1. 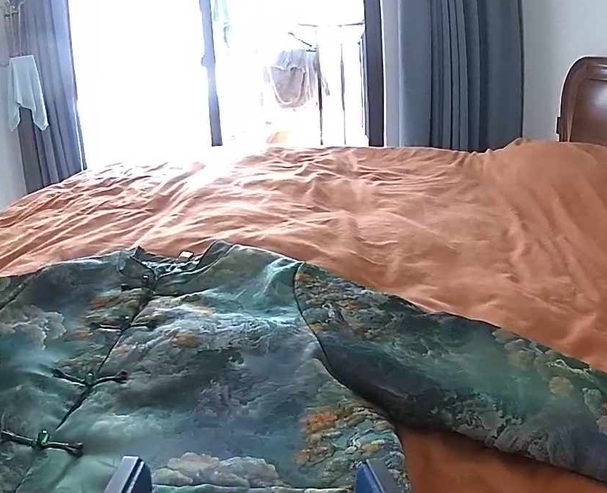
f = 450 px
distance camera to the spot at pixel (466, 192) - 111 centimeters.
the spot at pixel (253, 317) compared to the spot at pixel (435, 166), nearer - The spot at pixel (253, 317).
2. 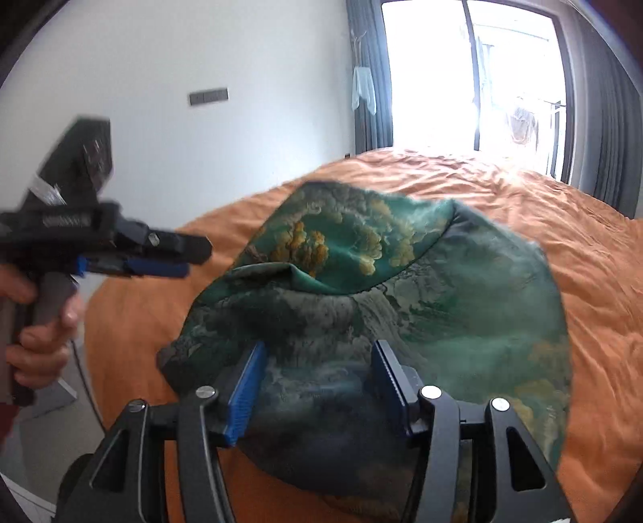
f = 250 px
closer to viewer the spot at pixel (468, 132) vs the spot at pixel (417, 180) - The spot at pixel (417, 180).
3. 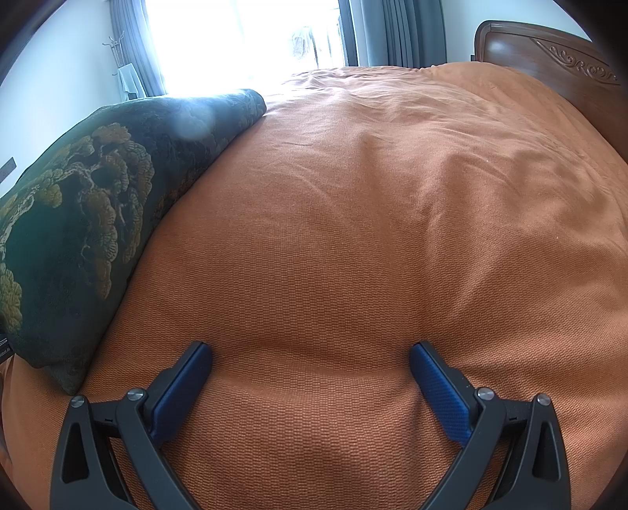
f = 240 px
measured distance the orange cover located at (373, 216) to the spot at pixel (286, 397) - 10 centimeters.
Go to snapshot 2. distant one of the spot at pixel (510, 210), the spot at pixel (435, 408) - The spot at pixel (510, 210).
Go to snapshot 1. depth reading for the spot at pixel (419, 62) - 228 centimeters.
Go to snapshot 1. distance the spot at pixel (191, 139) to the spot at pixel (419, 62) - 147 centimeters.
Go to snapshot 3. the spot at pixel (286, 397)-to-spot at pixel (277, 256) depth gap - 3 centimeters.
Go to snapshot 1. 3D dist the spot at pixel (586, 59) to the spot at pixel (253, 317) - 189 centimeters.
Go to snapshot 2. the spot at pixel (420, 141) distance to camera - 214 centimeters.
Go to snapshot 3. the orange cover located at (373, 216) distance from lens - 12 centimeters.
